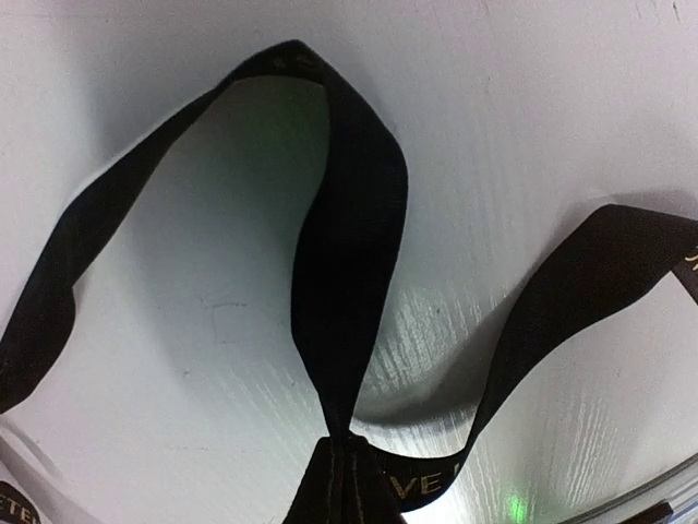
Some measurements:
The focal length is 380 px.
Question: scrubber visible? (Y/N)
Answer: N.

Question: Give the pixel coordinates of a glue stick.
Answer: Not found.

